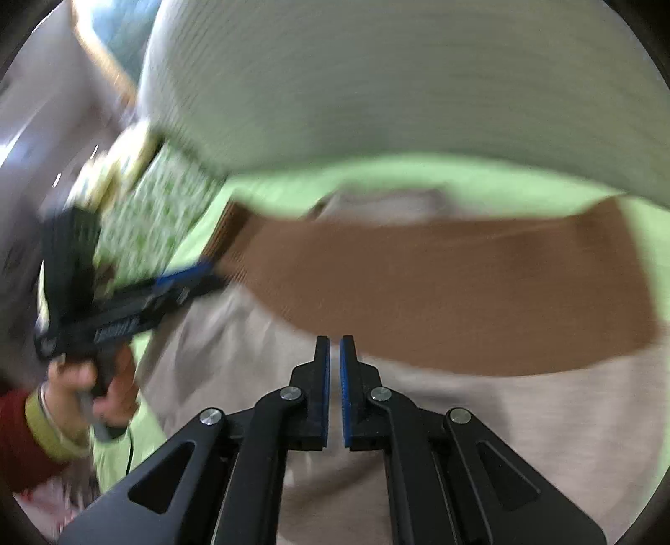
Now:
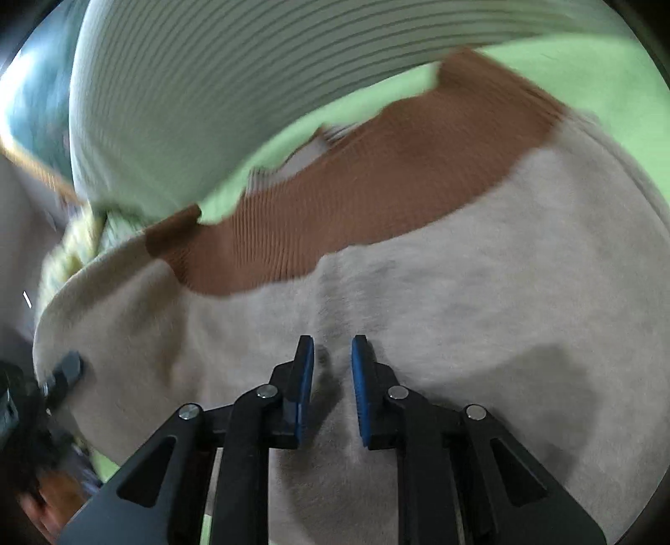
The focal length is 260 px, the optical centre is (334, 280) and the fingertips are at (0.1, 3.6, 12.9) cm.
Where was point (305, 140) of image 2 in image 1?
[413, 187]
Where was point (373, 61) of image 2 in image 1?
[518, 143]
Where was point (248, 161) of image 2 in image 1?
[338, 166]
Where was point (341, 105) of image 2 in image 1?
[469, 176]
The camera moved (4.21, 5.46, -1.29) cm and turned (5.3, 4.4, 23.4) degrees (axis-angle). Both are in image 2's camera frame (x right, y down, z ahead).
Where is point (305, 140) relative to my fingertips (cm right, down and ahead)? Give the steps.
In image 1: (413, 187)
Lens distortion: too large to triangulate
Estimated depth ≈ 20.2 cm
Right of the camera ≈ -2.5 cm
Down from the camera ≈ -12.2 cm
Offset = (right, down, depth) - fingertips = (-2.5, -12.2, 20.2) - (0.1, 3.6, 12.9) = (-2.6, -15.8, 7.3) cm
Between the fingers? no
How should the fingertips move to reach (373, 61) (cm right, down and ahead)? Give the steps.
In image 1: (518, 143)
Lens distortion: too large to triangulate
Estimated depth ≈ 14.7 cm
Right of the camera ≈ 3.0 cm
Down from the camera ≈ -17.0 cm
Offset = (right, down, depth) - fingertips = (3.0, -17.0, 14.7) - (0.1, 3.6, 12.9) = (2.9, -20.6, 1.8) cm
Between the fingers? no
